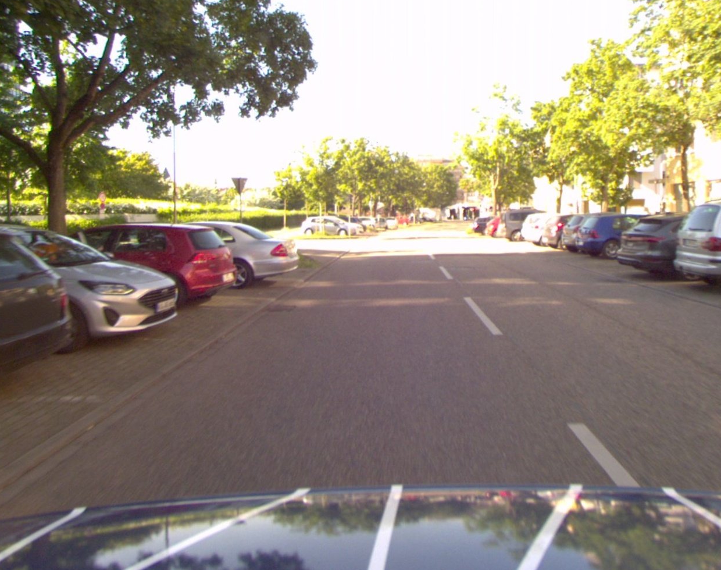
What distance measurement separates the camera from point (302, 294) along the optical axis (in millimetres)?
12037

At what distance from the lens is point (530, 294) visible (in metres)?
10.6

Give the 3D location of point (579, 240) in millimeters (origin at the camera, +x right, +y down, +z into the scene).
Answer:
(7497, -1533, 17417)

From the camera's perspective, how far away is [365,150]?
198 ft

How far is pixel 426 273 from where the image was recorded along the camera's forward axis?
48.3 ft

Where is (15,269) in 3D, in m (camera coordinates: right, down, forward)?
(-3.16, -0.18, 5.17)

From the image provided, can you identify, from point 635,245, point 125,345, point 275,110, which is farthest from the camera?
point 275,110

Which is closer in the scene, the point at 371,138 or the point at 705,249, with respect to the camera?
the point at 705,249

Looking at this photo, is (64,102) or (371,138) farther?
(371,138)

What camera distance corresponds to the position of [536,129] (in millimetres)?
40429

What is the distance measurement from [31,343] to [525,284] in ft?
32.2

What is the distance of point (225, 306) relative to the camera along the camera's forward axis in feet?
34.0

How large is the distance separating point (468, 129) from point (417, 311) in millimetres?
37359

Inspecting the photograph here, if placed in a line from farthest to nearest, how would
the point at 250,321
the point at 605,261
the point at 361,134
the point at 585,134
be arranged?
1. the point at 361,134
2. the point at 585,134
3. the point at 605,261
4. the point at 250,321

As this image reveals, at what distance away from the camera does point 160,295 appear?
7045mm

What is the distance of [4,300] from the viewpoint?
464cm

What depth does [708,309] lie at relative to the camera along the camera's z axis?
339 inches

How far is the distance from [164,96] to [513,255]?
13520 mm

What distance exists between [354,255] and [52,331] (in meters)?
18.1

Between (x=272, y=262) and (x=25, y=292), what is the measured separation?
22.4 ft

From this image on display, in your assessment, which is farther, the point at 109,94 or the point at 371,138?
the point at 371,138

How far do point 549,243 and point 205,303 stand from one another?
52.9 feet

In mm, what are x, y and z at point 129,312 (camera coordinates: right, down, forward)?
(-2651, 274, 6466)
